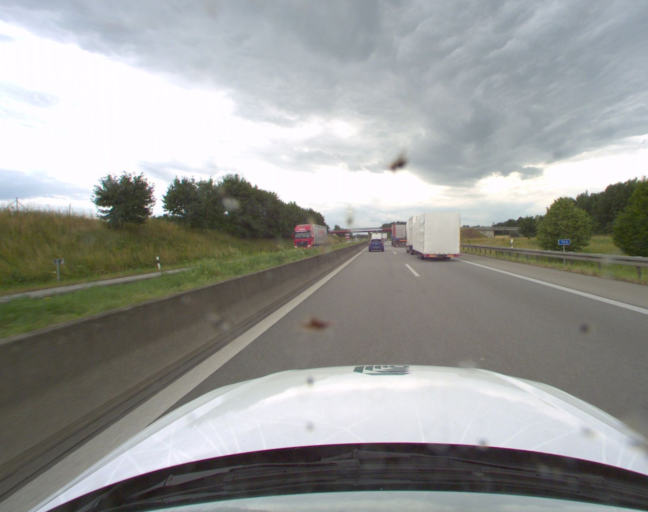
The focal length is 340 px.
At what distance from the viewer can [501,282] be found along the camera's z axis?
401 inches

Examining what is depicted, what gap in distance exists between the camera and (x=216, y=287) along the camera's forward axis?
604 centimetres

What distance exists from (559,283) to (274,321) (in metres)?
8.61

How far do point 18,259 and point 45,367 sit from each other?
2502cm

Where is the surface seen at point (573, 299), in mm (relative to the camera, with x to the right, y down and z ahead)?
(5737, 1015, 7034)

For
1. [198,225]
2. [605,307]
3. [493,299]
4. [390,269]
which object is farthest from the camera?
[198,225]

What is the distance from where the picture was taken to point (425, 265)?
55.4 feet

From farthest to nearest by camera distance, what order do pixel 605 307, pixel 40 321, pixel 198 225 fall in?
pixel 198 225 → pixel 605 307 → pixel 40 321

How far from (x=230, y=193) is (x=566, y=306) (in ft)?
180

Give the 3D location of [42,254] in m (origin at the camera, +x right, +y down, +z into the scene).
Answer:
(-17.23, -0.21, 24.38)

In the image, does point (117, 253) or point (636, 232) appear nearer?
point (636, 232)

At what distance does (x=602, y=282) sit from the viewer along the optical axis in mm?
9124

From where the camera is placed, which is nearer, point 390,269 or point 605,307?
point 605,307

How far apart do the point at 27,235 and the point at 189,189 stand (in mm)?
22143

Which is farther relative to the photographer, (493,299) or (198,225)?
(198,225)

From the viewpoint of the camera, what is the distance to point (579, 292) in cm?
784

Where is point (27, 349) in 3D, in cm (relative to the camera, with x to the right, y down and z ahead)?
(-225, 71, 309)

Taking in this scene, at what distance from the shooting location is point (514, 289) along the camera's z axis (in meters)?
8.75

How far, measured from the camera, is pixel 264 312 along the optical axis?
24.2ft

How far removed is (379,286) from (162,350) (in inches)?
276

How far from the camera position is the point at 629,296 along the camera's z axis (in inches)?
279

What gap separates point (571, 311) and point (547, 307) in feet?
1.46

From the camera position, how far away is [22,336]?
3.09 metres
